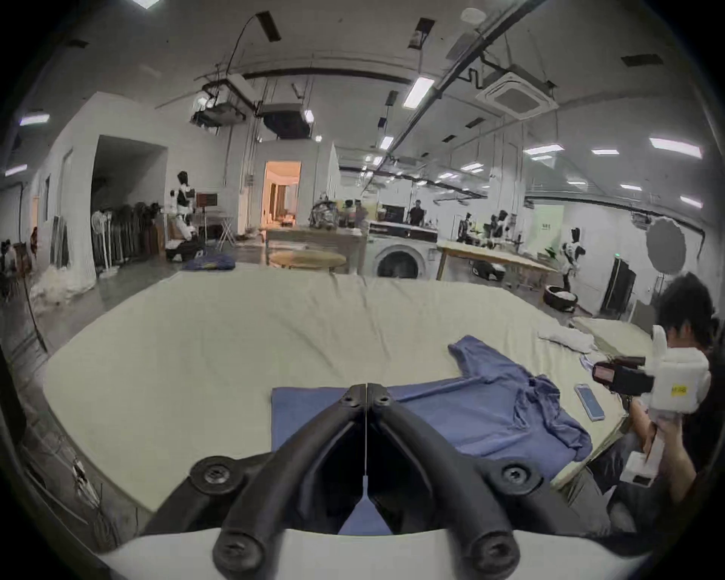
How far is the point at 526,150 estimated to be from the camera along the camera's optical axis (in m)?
3.61

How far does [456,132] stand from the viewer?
6834 mm

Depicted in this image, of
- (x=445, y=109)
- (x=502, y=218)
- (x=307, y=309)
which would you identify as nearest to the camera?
(x=307, y=309)

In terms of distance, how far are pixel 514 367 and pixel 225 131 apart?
24.408 feet

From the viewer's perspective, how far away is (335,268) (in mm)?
1874

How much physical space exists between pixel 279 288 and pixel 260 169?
21.296 ft

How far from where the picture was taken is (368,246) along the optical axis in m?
1.66

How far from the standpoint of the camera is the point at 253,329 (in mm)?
539

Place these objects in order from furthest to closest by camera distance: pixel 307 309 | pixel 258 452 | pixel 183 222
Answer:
pixel 183 222
pixel 307 309
pixel 258 452

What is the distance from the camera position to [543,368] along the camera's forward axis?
1.638 ft

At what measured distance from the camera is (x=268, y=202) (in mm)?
5973

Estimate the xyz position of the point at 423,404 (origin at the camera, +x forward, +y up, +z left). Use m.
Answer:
(0.391, -0.232, -0.123)

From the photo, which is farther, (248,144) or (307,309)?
(248,144)

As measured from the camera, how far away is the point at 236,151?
178.51 inches

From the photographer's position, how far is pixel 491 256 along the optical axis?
5.775 ft

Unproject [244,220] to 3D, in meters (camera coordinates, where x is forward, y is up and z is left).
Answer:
(5.510, 2.068, 3.480)

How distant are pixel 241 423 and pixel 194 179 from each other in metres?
6.04

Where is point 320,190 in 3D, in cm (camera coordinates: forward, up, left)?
(591.3, 299.2, 126.9)

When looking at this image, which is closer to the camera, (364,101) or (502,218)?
(502,218)

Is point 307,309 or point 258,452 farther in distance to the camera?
point 307,309

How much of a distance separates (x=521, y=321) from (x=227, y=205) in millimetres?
6655

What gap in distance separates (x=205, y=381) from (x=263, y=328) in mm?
236

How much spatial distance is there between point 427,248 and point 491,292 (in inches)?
26.38
